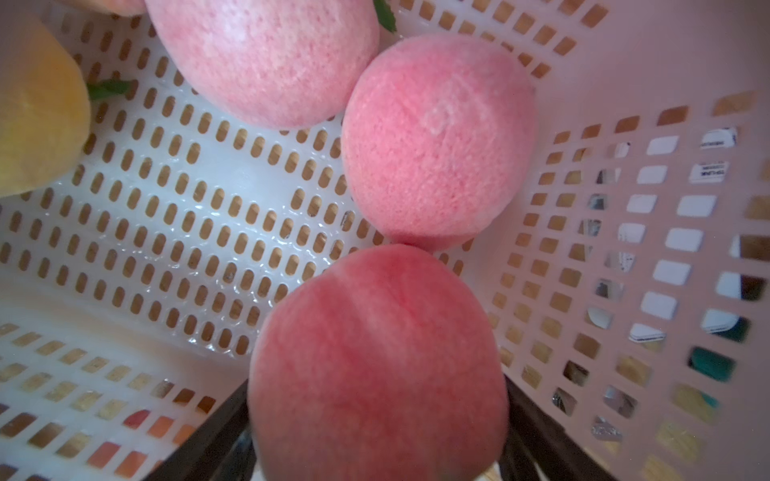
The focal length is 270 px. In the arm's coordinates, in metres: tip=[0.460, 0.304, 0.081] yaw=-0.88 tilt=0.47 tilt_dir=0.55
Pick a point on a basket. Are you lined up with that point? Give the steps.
Basket: at (153, 254)
Going straight down, the gripper lands at: (378, 388)
Offset right in the picture: about -0.115 m
Offset up in the picture: about 0.039 m
Picture right, in the arm's axes = (cos(yaw), sin(yaw)) = (cos(-0.88), sin(-0.88)) = (0.637, -0.771)
Picture up, in the arm's axes = (-sin(yaw), cos(yaw)) = (0.771, 0.637)
Move = offset right * picture right + offset up * picture up = -0.115 * (0.637, -0.771) + 0.039 * (0.771, 0.637) = (-0.043, 0.114) m
New position = tip + move = (0.460, 0.304) + (-0.043, 0.114) = (0.417, 0.418) m
Length of the move = sqrt((-0.043)^2 + 0.114^2) = 0.122 m
Lined up (within 0.02 m)? 0.122 >= 0.02, so no
